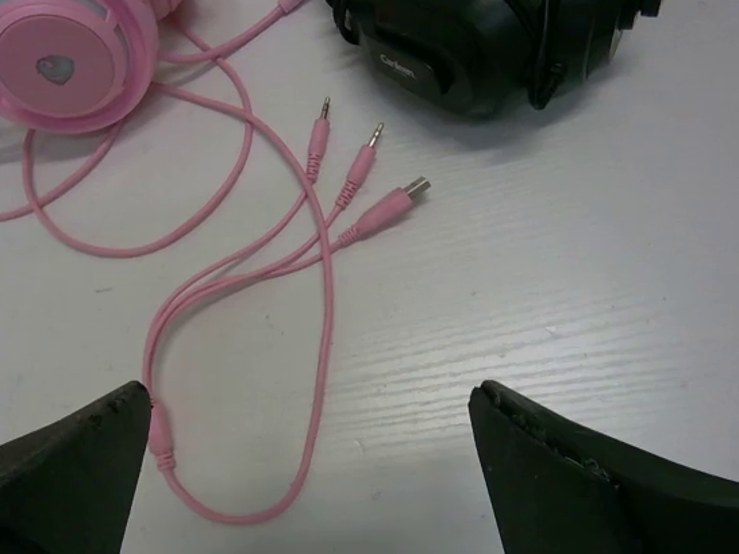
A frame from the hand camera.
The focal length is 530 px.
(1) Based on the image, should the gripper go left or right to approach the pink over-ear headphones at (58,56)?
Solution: left
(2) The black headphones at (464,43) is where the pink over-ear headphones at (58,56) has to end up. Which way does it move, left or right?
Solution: right
